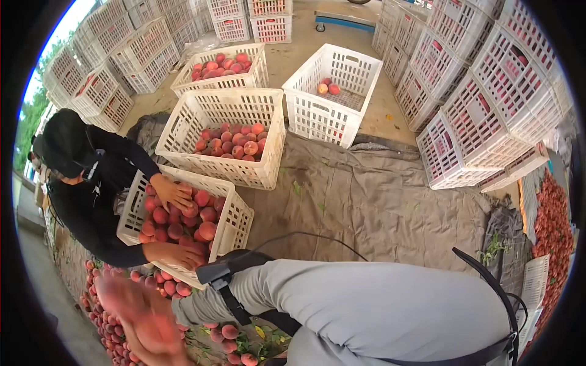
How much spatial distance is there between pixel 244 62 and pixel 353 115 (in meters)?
0.737

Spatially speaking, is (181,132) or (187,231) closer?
(187,231)

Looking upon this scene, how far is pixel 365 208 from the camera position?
2.718 ft

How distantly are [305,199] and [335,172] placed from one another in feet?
0.640

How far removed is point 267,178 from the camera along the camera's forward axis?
73.6 cm

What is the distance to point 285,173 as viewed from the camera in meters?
0.892

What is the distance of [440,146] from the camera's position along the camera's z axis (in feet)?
2.449

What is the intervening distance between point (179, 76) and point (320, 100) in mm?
844

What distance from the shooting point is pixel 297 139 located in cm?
92.1

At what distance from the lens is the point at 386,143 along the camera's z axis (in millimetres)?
936

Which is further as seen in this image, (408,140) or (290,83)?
(408,140)

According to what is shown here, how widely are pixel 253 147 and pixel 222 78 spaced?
0.399 m

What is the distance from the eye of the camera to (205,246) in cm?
64.8

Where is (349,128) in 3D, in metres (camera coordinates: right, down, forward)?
(0.214, -0.220, 0.748)

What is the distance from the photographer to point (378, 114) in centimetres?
104.4

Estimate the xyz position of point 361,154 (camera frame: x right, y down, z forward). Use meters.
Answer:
(0.318, -0.136, 0.902)

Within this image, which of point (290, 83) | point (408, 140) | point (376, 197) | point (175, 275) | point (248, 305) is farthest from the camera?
point (408, 140)

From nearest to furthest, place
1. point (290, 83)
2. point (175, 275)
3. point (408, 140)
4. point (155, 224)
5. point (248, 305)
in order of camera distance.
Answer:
point (248, 305)
point (175, 275)
point (155, 224)
point (290, 83)
point (408, 140)

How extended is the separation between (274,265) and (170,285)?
741mm

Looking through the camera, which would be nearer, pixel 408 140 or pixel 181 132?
pixel 181 132

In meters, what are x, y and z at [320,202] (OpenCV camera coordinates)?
(0.101, 0.095, 0.841)

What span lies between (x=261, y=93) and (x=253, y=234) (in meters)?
0.605

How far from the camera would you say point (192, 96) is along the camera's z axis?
0.721 metres
